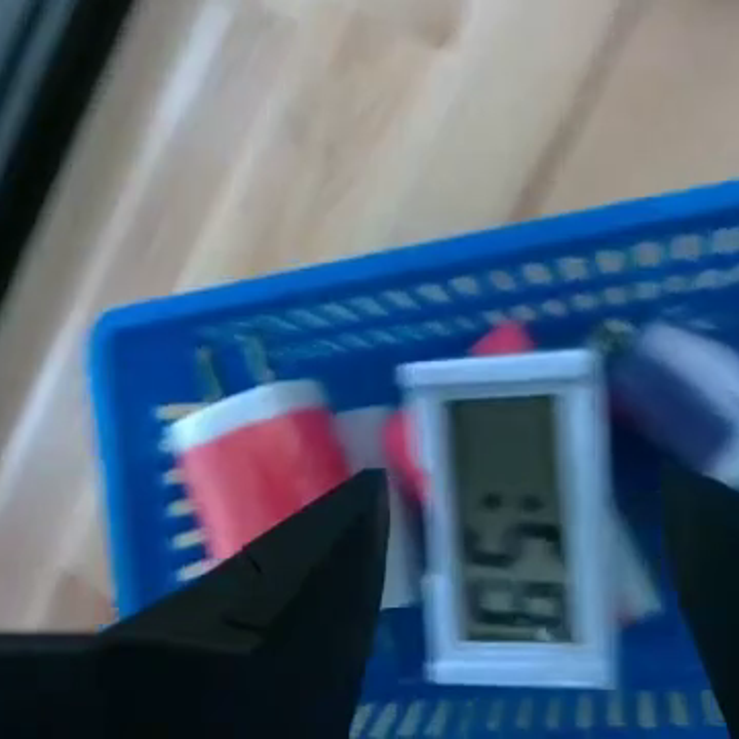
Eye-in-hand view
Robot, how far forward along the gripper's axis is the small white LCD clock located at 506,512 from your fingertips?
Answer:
Approximately 0.9 cm.
